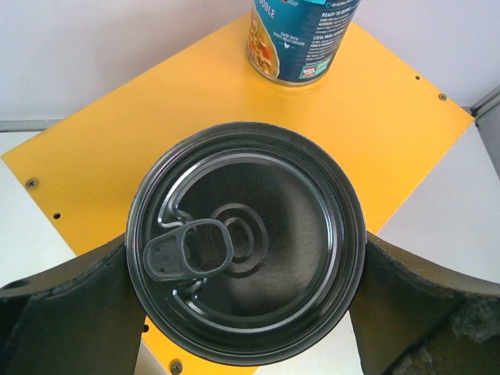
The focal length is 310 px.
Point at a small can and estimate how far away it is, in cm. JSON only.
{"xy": [295, 35], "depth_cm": 23.1}
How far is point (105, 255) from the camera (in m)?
0.096
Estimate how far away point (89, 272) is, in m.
0.084
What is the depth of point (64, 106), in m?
0.599
